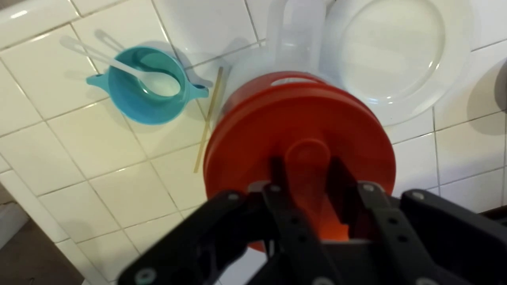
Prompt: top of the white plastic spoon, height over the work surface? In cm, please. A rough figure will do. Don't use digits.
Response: four centimetres

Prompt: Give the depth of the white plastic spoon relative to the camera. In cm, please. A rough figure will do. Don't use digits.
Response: thirty-nine centimetres

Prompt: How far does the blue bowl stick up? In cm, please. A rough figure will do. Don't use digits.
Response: six centimetres

